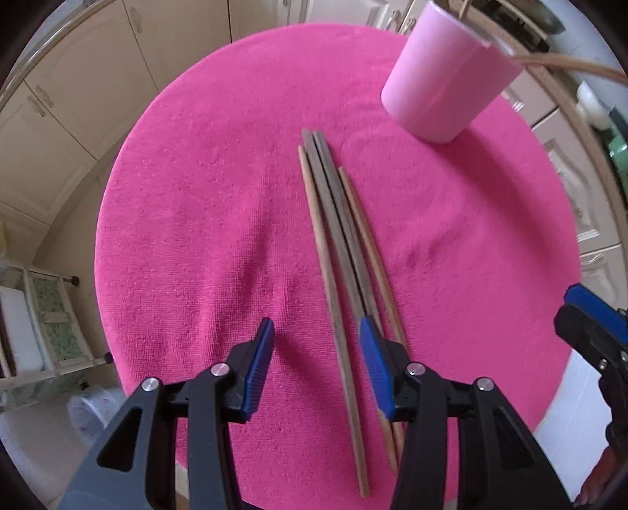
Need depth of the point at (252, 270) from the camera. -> It's 0.133 meters away.
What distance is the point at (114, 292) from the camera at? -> 0.117 meters or so.
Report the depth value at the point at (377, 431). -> That's 0.126 meters.
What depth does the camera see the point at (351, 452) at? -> Close to 0.121 meters.
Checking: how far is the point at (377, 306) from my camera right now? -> The camera is 0.140 meters from the point at (377, 306).
